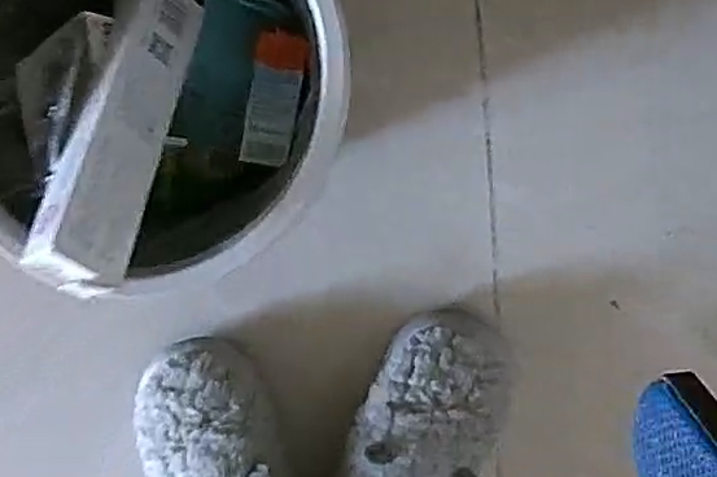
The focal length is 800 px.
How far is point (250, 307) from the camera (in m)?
0.690
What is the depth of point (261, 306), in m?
0.689
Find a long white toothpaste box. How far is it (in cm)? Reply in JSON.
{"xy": [86, 226], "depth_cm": 39.1}
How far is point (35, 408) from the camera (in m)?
0.710
